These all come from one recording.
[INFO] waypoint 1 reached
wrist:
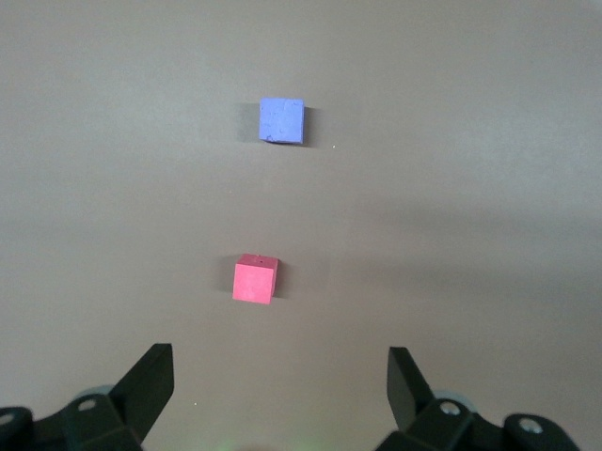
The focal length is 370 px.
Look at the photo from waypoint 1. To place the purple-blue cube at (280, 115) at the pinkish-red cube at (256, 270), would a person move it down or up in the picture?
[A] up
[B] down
B
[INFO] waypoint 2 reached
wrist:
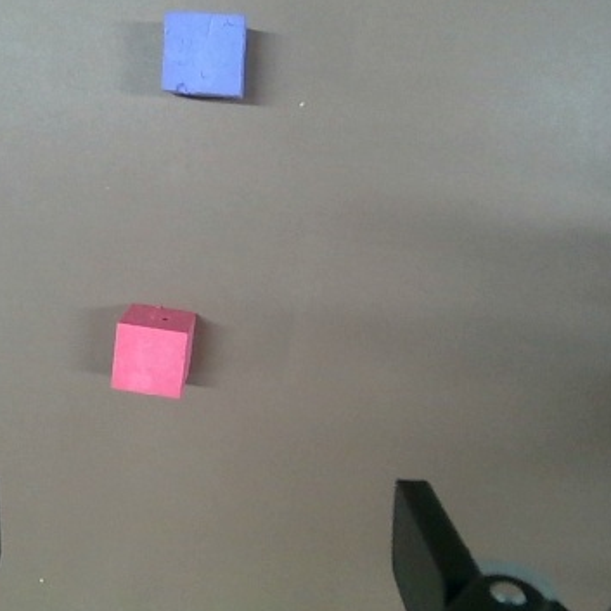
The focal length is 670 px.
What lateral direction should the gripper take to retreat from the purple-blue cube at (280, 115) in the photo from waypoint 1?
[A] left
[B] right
B
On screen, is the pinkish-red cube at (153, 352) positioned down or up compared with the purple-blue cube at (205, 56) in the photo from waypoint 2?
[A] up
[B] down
B
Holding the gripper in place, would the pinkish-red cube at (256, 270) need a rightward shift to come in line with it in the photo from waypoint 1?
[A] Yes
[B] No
A
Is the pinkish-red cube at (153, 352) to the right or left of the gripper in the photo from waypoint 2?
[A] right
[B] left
B
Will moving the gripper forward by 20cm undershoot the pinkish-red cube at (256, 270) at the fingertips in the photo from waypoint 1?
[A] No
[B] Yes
B
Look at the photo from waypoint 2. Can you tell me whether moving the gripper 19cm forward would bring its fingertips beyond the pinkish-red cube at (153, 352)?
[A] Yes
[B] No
B
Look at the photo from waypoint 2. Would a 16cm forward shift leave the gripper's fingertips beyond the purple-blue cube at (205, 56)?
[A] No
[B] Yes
A
